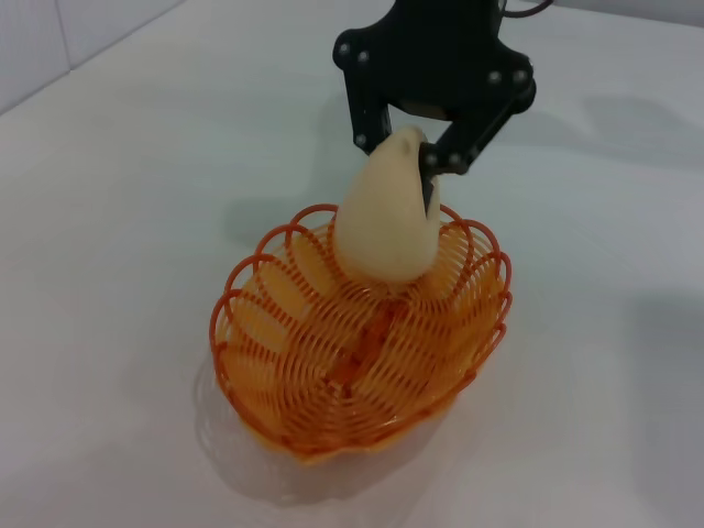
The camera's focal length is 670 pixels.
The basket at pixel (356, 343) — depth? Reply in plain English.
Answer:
I'd say 13.8 inches.
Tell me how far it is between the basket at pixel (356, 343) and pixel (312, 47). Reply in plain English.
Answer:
16.6 inches
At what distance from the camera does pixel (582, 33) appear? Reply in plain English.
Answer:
It's 29.1 inches away.
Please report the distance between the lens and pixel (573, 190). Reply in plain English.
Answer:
Pixel (573, 190) sits about 19.4 inches away.
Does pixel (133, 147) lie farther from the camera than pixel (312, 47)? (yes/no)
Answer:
no
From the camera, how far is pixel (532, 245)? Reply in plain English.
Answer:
About 17.4 inches.
